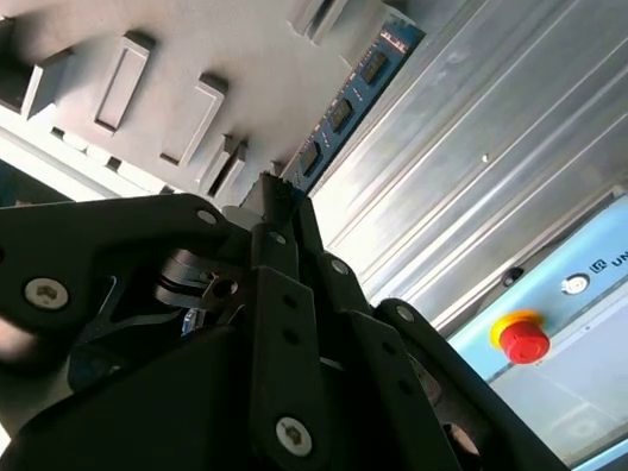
If only the right half of the picture were blacked out, would the red push button at pixel <523, 341> be mostly blacked out too?
(1) no (2) yes
2
With pixel x increasing to the right, is the image centre's x minus the red push button at pixel <523, 341>'s x-coordinate positive or negative?
(1) positive (2) negative
2
